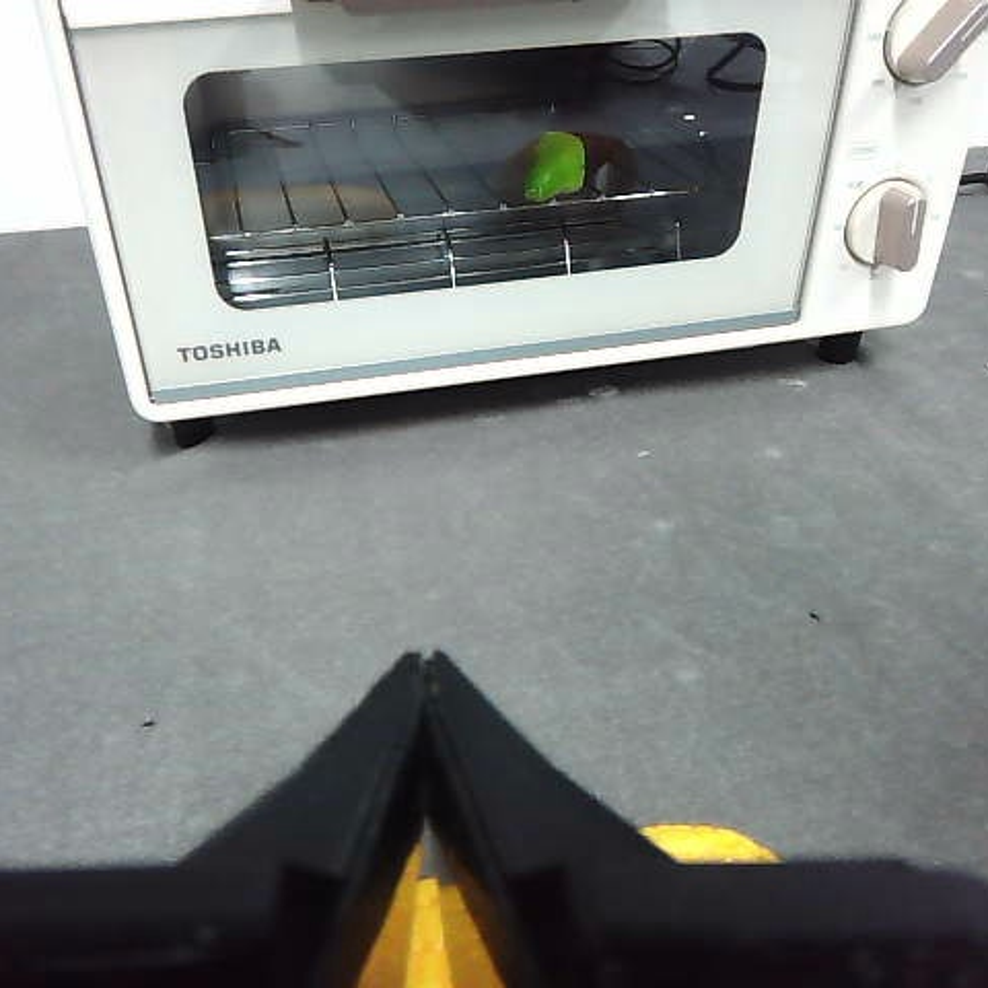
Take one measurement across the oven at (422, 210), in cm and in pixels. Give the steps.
Physical size ≈ 35.3 cm
Opposite edges: (89, 210), (949, 210)
Apparent size = 949 - 89 = 860 px
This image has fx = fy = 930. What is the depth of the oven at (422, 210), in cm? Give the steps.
Depth = focal length * physical size / apparent size = 930 * 35.3 / 860 = 38.2 cm
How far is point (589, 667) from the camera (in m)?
0.298
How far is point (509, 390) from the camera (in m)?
0.459
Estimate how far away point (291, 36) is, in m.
0.321
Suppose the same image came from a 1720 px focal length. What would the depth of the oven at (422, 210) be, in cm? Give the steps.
Depth = focal length * physical size / apparent size = 1720 * 35.3 / 860 = 70.6 cm
